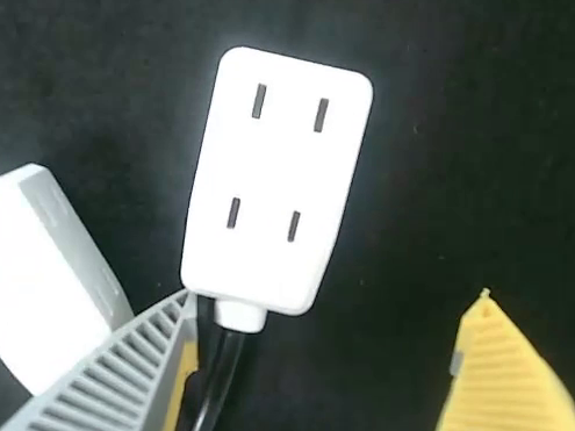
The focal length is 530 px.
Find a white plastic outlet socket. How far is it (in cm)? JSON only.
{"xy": [286, 116], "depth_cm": 9.4}
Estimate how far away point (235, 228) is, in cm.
9.8
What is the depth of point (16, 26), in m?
0.111
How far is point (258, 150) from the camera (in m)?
0.095
